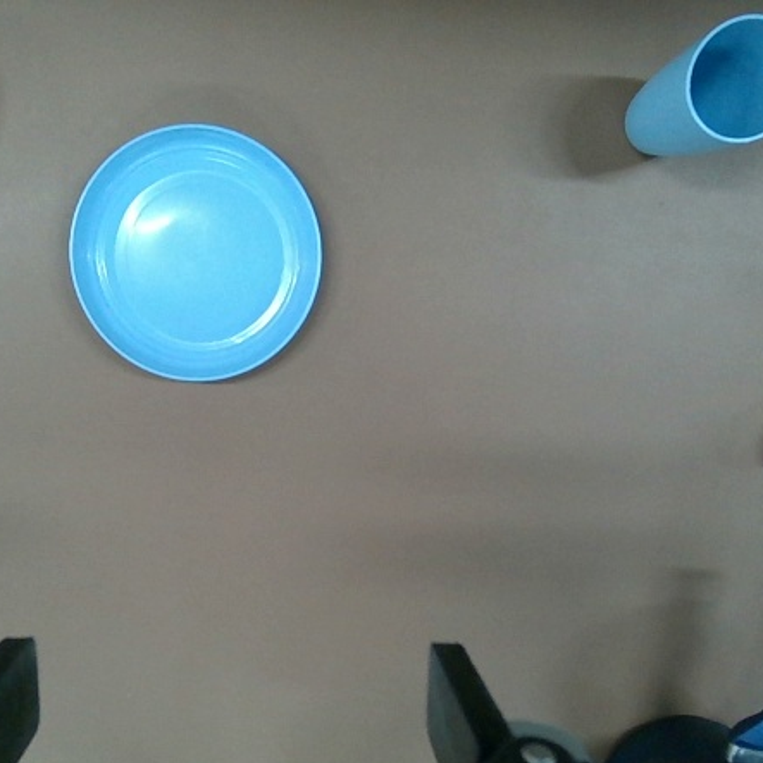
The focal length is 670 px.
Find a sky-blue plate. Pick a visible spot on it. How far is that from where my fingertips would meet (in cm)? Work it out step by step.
Where the fingertips would meet: at (239, 658), depth ≈ 16.4 cm
Sky-blue plate: at (195, 254), depth ≈ 54.2 cm
Ahead = object depth - fingertip depth = 54.2 - 16.4 = 37.8 cm
Right of the fingertips ≈ -6.1 cm
Down from the fingertips ≈ -19.2 cm
Total distance = √(ahead² + right² + down²) = √(37.8² + (-6.1)² + (-19.2)²) = 42.8 cm
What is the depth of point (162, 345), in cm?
55.1
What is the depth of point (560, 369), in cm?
56.7
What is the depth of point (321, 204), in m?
0.543
